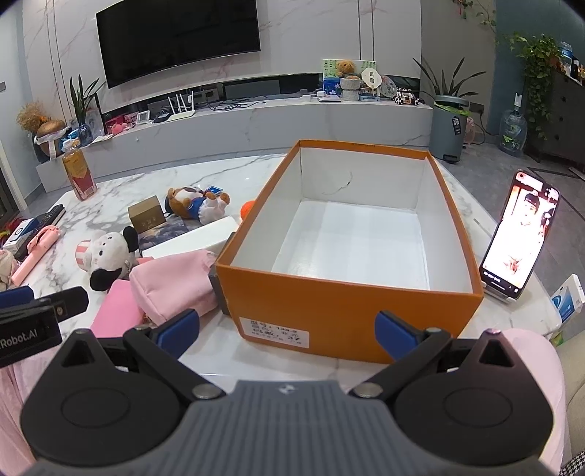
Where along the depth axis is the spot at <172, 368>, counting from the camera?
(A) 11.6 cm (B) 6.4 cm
B

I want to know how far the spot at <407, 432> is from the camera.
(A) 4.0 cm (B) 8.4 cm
A

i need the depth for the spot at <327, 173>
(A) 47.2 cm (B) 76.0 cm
A

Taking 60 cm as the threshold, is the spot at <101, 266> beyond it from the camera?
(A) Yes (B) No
B

